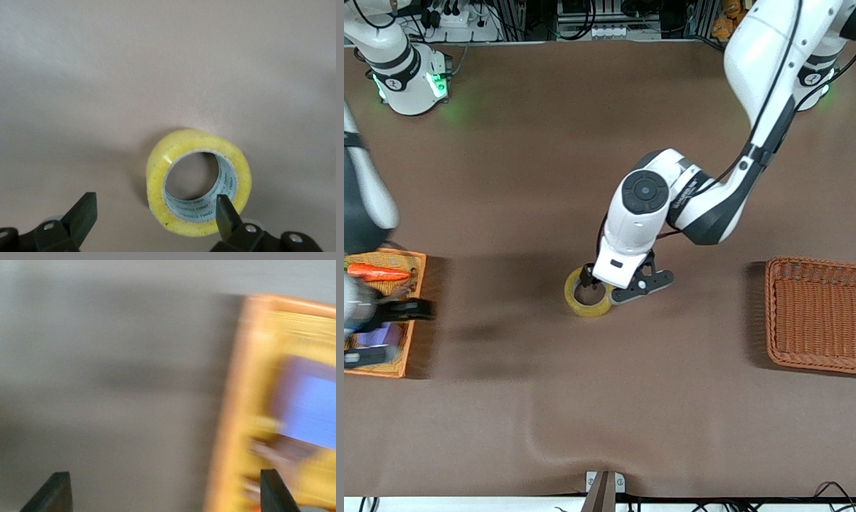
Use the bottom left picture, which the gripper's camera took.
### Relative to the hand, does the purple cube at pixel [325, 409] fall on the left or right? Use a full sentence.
From the hand's current position, the purple cube at pixel [325, 409] is to the right.

